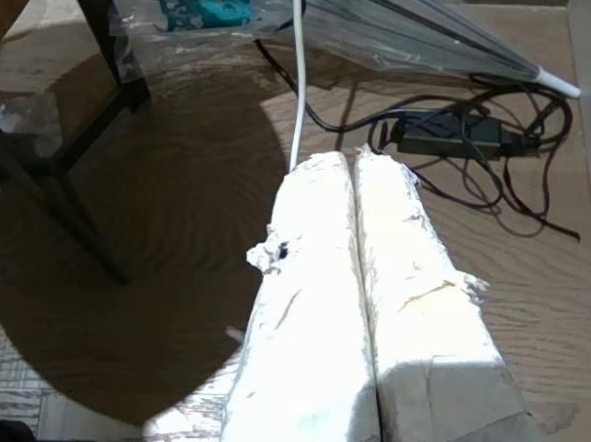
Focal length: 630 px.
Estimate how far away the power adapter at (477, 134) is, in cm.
58.3
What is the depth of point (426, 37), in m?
0.56
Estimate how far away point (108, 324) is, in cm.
51.6
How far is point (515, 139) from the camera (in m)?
0.57
